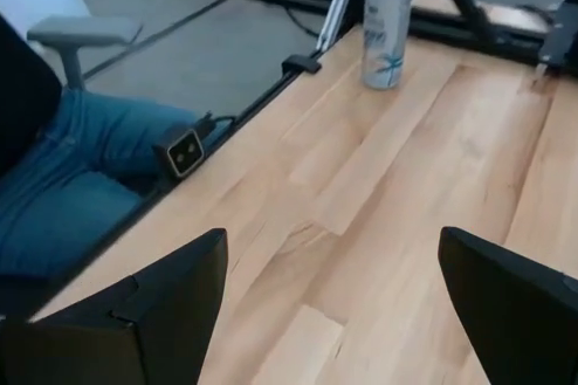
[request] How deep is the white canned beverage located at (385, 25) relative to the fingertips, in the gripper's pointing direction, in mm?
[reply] 413 mm.
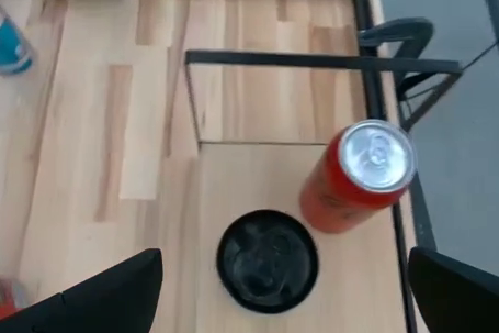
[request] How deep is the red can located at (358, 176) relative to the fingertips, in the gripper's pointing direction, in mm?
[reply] 137 mm.
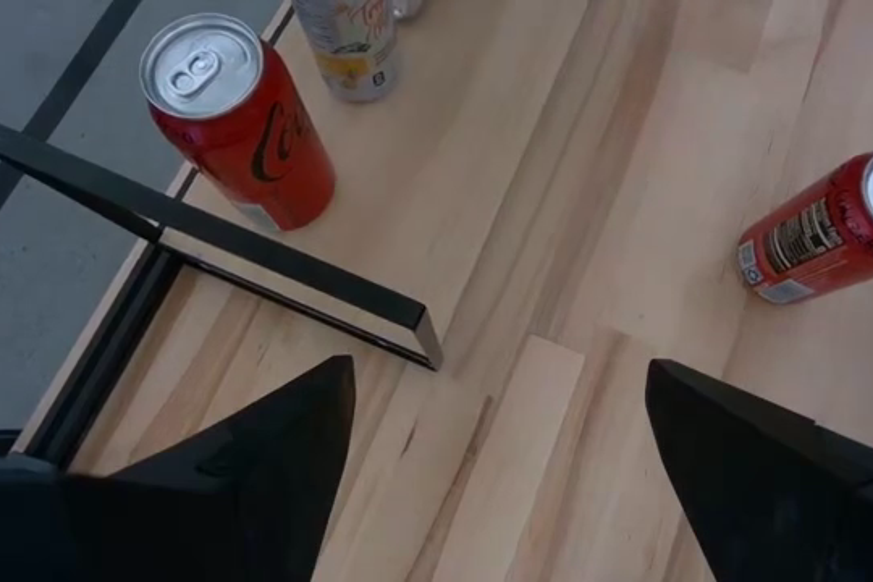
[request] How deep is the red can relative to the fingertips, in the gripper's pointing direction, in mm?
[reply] 142 mm.
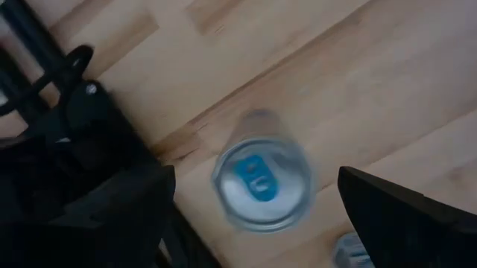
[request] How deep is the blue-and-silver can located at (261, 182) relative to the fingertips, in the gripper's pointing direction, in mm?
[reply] 7 mm.
